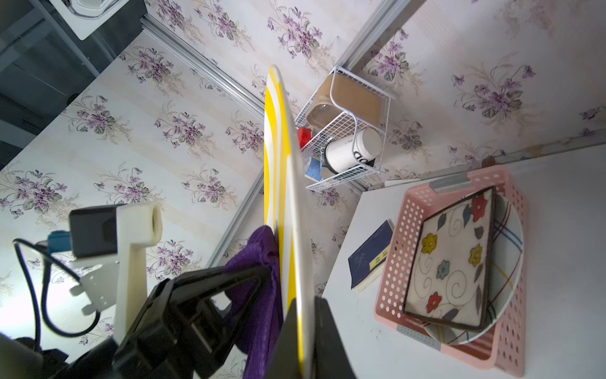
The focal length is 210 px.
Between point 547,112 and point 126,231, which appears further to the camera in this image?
point 547,112

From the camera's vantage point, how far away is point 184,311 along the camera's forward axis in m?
0.15

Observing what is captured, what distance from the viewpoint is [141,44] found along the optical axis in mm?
670

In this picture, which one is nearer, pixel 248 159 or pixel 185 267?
pixel 185 267

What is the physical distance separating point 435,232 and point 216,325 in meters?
0.46

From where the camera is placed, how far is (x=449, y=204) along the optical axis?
1.526 feet

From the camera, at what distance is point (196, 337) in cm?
15.5

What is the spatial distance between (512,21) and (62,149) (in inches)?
39.81

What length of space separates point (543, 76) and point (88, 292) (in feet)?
2.06

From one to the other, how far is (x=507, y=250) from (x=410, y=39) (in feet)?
1.22

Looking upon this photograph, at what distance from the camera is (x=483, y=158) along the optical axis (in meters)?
0.52

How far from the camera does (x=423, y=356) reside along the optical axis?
0.40 m

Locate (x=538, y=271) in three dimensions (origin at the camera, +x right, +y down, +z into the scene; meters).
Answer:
(0.356, 0.118, 0.322)

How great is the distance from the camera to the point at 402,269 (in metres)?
0.48

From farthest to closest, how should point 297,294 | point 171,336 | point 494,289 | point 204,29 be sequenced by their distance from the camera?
point 204,29 → point 494,289 → point 171,336 → point 297,294

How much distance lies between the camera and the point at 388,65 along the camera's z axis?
465mm

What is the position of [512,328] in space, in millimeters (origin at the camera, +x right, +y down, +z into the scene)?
(277, 174, 282)
